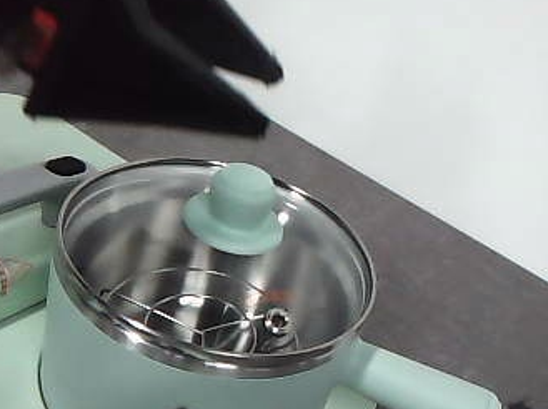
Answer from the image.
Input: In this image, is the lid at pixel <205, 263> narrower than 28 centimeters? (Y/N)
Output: Y.
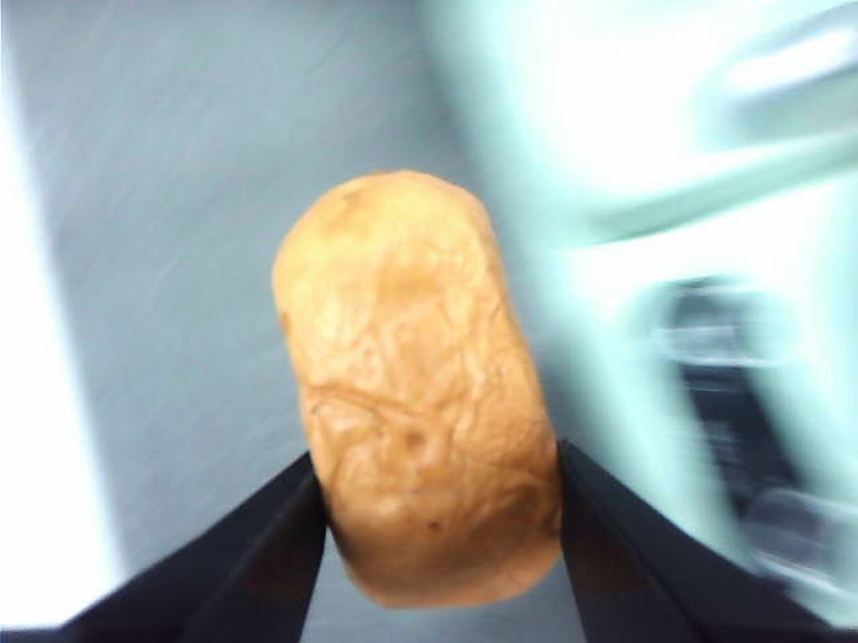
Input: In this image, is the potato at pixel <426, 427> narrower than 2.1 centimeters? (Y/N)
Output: N.
